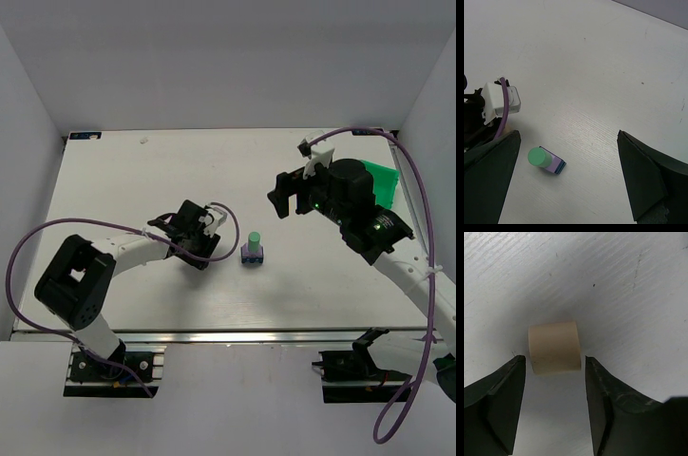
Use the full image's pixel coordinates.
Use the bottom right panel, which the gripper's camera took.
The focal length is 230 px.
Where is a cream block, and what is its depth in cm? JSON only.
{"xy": [554, 348], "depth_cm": 13.1}
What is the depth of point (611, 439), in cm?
7.3
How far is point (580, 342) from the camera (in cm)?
15.2
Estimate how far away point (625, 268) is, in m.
0.135
